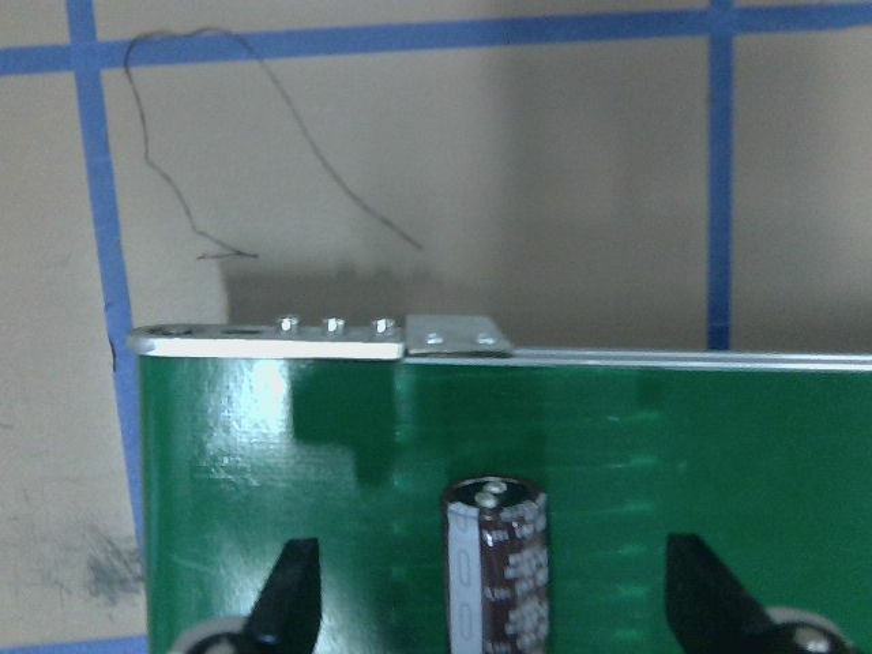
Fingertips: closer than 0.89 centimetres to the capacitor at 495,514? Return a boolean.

False

